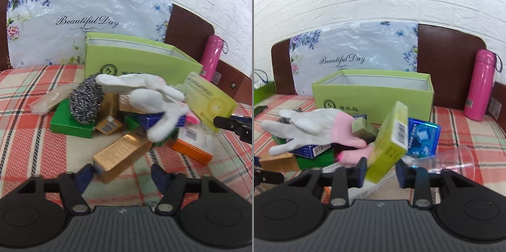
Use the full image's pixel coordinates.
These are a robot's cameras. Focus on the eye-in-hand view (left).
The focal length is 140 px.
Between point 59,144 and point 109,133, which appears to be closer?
point 59,144

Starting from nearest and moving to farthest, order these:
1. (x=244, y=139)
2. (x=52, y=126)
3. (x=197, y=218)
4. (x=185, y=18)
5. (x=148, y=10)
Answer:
(x=197, y=218), (x=244, y=139), (x=52, y=126), (x=148, y=10), (x=185, y=18)

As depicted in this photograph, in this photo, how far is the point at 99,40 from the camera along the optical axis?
1.169 feet

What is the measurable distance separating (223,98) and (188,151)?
0.111m

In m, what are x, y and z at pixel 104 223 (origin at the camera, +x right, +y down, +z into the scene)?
(-0.008, 0.040, 0.048)

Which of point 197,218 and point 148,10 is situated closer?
point 197,218

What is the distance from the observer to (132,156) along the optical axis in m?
0.155

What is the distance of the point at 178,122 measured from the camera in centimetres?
17.5

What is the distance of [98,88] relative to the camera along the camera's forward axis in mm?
183

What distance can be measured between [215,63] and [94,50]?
17.19 inches

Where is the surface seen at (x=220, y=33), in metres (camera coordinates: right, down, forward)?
(0.404, -0.397, 0.420)

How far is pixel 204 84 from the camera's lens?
0.244m

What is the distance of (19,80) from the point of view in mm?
267

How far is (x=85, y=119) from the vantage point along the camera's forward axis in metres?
0.173

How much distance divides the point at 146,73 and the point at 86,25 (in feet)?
0.738

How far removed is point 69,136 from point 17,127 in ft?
0.297

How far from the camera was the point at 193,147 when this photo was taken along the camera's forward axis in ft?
0.640

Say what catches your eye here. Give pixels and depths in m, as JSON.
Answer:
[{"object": "open light-green box", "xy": [140, 58], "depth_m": 0.269}, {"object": "green box", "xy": [66, 122], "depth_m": 0.182}, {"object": "steel scouring ball", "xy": [86, 103], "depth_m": 0.172}, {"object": "orange box", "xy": [194, 147], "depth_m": 0.195}, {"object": "gold box", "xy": [122, 151], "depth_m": 0.144}]
